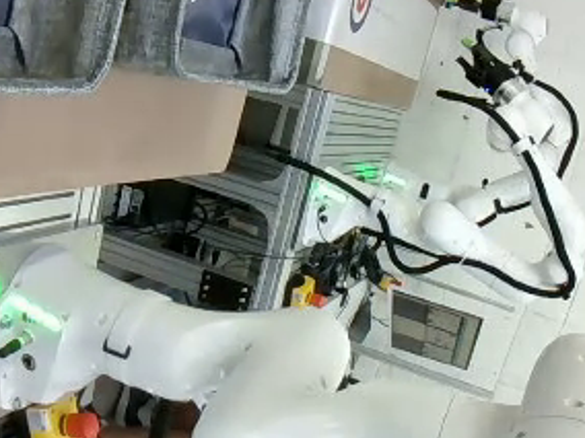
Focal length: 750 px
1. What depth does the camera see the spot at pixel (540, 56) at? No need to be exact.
Approximately 317 centimeters.
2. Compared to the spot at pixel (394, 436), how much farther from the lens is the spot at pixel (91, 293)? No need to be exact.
Approximately 14 centimeters.
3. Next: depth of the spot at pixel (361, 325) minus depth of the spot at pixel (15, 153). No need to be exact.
Approximately 224 centimeters.
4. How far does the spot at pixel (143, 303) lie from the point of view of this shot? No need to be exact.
Approximately 84 centimeters.
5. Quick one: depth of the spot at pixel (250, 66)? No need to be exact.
Approximately 89 centimeters.
